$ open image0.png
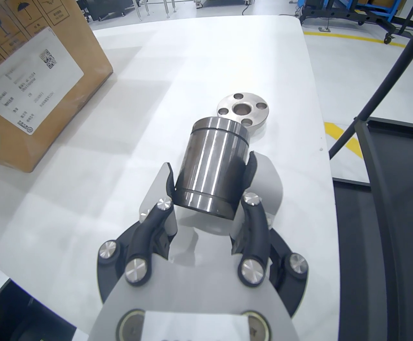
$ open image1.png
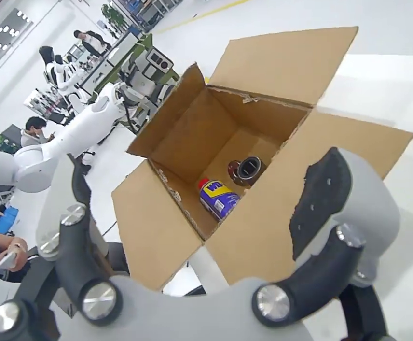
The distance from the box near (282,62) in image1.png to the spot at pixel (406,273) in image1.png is 0.338 m.
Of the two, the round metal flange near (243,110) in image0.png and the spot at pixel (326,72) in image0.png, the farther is the spot at pixel (326,72) in image0.png.
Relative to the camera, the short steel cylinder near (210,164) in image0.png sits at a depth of 0.104 m.
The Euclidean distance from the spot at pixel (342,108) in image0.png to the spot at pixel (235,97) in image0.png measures 1.271 m.
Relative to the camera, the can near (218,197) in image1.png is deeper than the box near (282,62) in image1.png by 0.105 m.
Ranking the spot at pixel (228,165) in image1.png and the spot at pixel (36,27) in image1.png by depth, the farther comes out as the spot at pixel (36,27) in image1.png.
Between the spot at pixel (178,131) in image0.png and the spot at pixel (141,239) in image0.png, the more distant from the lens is the spot at pixel (178,131) in image0.png.
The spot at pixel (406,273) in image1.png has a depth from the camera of 0.293 m.
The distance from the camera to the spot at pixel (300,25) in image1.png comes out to 1.928 m.
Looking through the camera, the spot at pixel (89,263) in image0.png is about 0.138 m away.
